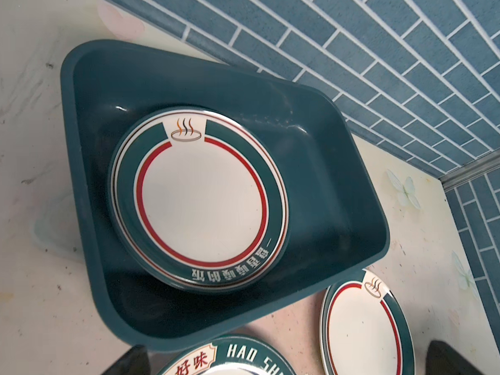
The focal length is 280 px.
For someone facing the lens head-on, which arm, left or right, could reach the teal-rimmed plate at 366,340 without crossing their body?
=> left
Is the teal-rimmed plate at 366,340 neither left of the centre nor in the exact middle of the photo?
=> yes
